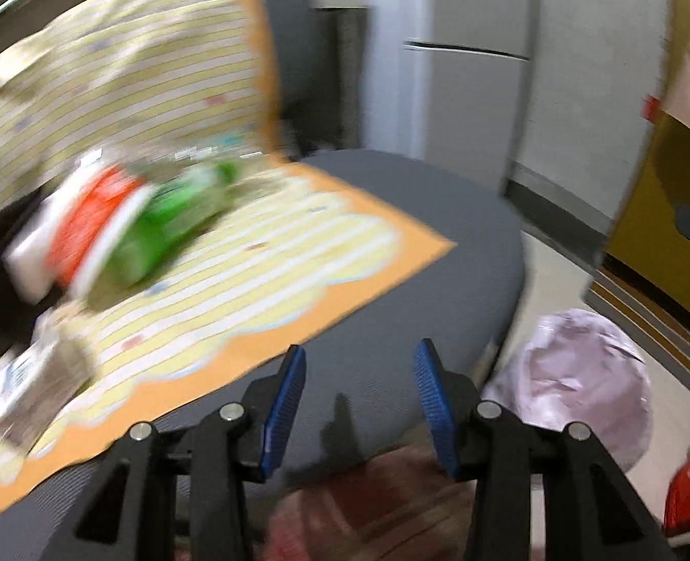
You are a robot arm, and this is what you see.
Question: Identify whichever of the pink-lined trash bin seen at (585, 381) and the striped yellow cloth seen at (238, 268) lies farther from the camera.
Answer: The pink-lined trash bin.

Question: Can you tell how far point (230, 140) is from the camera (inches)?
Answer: About 15.2 in.

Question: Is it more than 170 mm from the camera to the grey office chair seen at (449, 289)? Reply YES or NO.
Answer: YES.

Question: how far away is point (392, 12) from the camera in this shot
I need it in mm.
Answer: About 453 mm.

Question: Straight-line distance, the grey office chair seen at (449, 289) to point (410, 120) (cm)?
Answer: About 49.7 cm.

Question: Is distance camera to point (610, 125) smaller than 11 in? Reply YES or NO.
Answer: NO.

